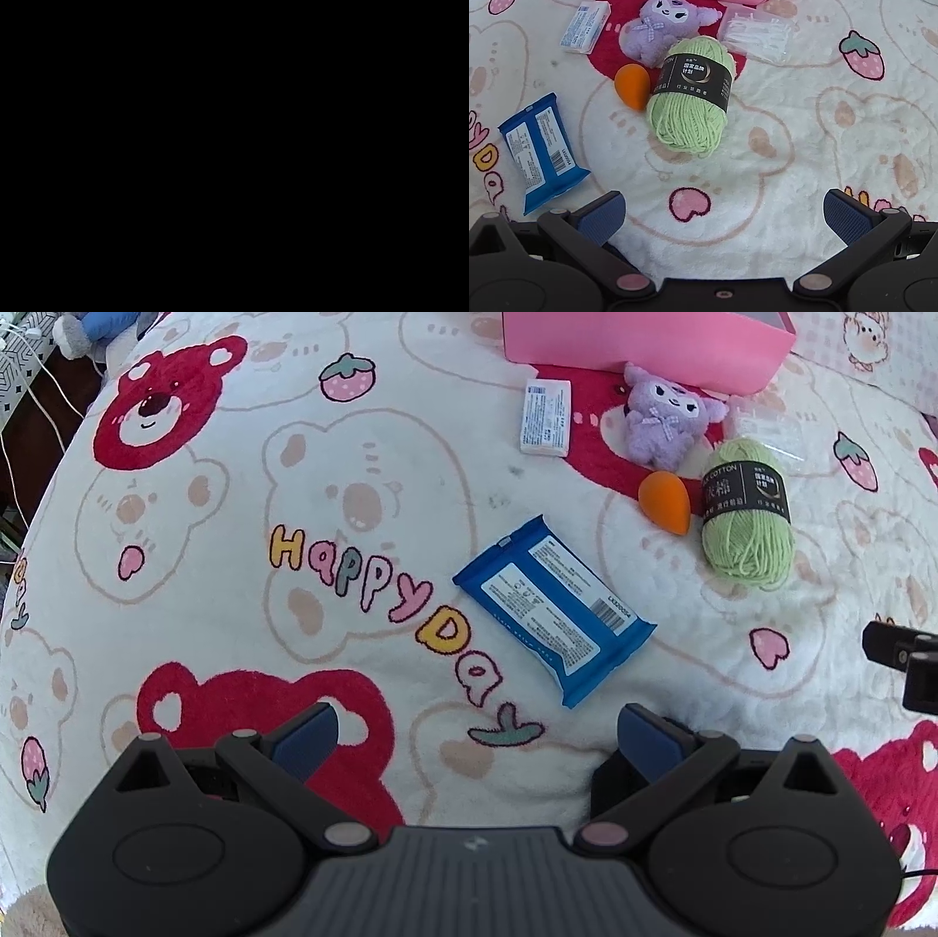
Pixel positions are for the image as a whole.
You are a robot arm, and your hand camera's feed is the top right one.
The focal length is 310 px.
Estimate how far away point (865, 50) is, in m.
0.385
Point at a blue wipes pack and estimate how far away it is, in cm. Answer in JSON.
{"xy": [540, 152], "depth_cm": 27.7}
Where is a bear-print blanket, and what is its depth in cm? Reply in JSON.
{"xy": [851, 126], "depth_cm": 33.4}
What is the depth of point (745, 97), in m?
0.344
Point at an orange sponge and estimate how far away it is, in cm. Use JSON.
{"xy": [633, 85], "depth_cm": 31.0}
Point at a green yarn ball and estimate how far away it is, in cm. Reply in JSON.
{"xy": [691, 100], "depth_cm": 26.6}
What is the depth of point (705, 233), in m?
0.267
